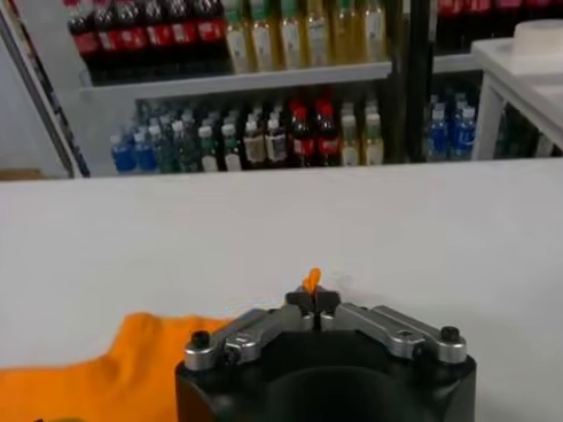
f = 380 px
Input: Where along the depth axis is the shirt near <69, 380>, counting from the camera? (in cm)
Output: 21.4
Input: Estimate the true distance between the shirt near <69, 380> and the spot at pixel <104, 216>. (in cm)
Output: 17.7
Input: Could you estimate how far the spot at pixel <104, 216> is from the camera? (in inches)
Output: 14.2
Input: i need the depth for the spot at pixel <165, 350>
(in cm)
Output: 22.1
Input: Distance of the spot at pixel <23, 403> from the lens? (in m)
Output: 0.206
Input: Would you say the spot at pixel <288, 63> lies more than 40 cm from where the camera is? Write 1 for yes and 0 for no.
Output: 1
